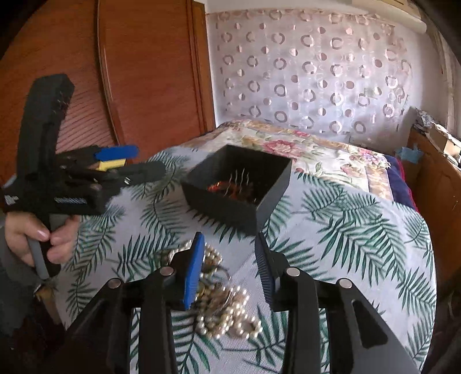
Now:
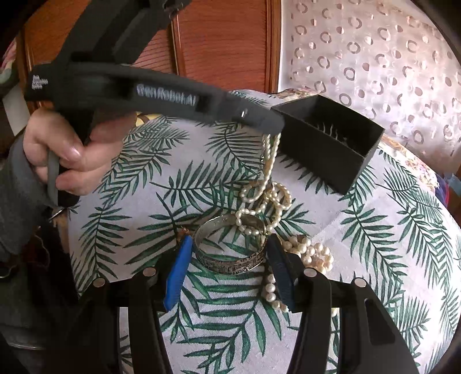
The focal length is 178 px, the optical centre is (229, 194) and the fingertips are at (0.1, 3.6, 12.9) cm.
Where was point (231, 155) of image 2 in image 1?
[160, 224]
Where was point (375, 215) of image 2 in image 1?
[290, 244]
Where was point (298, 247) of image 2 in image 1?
[215, 292]
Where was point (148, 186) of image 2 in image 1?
[104, 262]
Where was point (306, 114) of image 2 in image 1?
[215, 171]
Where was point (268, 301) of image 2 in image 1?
[202, 334]
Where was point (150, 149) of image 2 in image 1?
[100, 229]
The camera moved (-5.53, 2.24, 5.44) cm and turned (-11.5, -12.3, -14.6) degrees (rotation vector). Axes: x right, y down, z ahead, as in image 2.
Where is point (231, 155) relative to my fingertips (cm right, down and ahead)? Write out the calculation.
In image 1: (160, 224)
Lens distortion: too large to triangulate
Depth ≈ 22.6 cm
Right of the camera = (x - centre x) * depth / focal length = (231 - 229) * 22.6 / 178 = 0.3 cm
Down from the camera = (y - centre y) * depth / focal length = (155 - 194) * 22.6 / 178 = -5.0 cm
From the fingertips = (right, down, depth) - fingertips = (0.3, -5.0, 22.6) - (0.1, 3.6, 12.9) = (0.2, -8.6, 9.7) cm
Is that point where the fingertips would close? no
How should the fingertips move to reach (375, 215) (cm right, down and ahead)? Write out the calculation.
In image 1: (290, 244)
Lens distortion: too large to triangulate
Depth ≈ 14.9 cm
Right of the camera ≈ 16.5 cm
Down from the camera ≈ 2.4 cm
From the fingertips = (right, down, depth) - fingertips = (16.5, 2.4, 14.9) - (0.1, 3.6, 12.9) = (16.4, -1.2, 2.0) cm
Is that point where the fingertips would close? no
